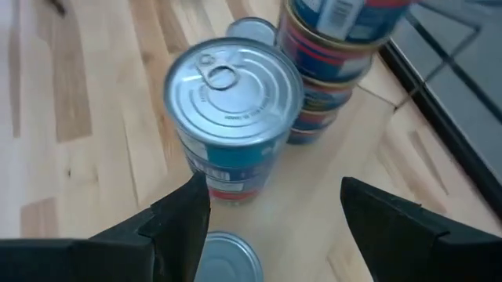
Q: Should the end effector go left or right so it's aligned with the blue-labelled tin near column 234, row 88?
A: Pretty sure it's left.
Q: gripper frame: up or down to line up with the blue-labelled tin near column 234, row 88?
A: Move the gripper up.
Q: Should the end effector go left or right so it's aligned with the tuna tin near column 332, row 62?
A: Pretty sure it's right.
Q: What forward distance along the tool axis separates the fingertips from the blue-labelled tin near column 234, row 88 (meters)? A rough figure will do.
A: Something like 0.07 meters.
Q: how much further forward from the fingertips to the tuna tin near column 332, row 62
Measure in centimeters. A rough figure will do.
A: Looks like 10 centimeters.
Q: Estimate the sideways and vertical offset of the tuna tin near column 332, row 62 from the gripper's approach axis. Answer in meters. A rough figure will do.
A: Move the gripper 0.05 meters right and 0.05 meters up.
